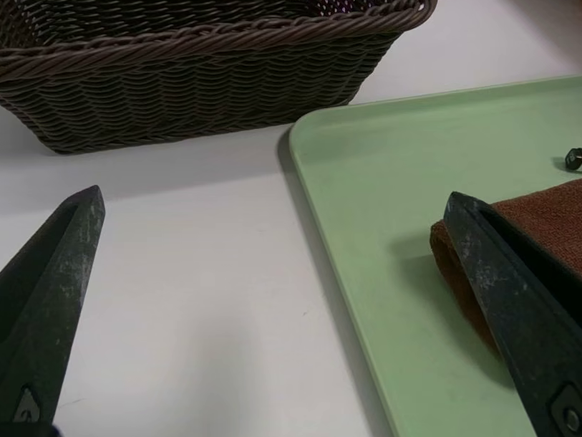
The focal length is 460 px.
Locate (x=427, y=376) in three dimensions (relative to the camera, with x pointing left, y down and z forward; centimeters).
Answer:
(-6.7, 7.9, 23.9)

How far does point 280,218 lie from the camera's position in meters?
0.297

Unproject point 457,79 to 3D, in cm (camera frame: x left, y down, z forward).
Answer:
(-13.7, -11.6, 40.2)

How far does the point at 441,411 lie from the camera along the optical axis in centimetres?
22.8

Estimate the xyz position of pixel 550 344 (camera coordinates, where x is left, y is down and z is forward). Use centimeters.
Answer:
(-4.4, 2.2, 8.5)

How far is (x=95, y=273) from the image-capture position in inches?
10.31

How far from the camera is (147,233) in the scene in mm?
283

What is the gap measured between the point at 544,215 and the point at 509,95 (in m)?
0.178

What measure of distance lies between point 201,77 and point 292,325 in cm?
15.6

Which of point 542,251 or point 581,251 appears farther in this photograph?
point 581,251

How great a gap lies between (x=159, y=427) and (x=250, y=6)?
1.179 ft

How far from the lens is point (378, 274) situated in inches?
10.78

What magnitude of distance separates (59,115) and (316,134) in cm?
17.6

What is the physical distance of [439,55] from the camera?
424 millimetres

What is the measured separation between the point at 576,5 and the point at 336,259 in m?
0.415

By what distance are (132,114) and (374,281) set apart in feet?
0.607

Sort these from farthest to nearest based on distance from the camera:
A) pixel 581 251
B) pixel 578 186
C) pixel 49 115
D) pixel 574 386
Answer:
pixel 49 115 > pixel 578 186 > pixel 581 251 > pixel 574 386

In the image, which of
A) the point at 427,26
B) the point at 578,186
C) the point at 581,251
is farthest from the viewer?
the point at 427,26

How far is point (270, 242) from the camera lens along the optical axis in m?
0.285

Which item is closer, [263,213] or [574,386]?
[574,386]

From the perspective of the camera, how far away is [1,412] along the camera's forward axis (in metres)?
0.061

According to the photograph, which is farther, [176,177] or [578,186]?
[176,177]

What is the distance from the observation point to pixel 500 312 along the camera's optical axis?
0.101 metres
